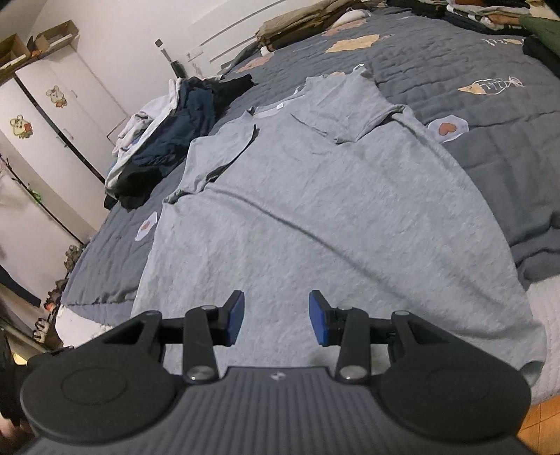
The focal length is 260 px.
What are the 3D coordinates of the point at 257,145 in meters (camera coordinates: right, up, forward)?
(-0.035, 0.163, 0.456)

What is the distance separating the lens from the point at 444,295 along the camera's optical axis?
16.1 cm

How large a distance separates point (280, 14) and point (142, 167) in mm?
1508

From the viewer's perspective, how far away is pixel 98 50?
5.014 ft

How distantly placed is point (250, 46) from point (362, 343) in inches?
74.17

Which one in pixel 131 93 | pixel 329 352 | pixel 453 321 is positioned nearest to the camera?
pixel 453 321

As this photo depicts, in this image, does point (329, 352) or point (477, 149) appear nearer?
point (329, 352)

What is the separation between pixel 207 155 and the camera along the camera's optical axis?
0.52 m

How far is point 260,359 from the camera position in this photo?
20.8 centimetres

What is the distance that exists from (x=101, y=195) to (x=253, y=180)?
2074mm

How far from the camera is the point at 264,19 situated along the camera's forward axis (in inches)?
52.02

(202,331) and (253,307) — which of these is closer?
(202,331)

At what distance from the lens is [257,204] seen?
0.32m

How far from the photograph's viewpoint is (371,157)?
288 millimetres

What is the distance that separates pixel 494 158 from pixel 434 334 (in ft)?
0.82

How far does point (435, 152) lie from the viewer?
0.24m

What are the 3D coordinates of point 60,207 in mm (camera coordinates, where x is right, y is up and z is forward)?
(-1751, 225, 1560)
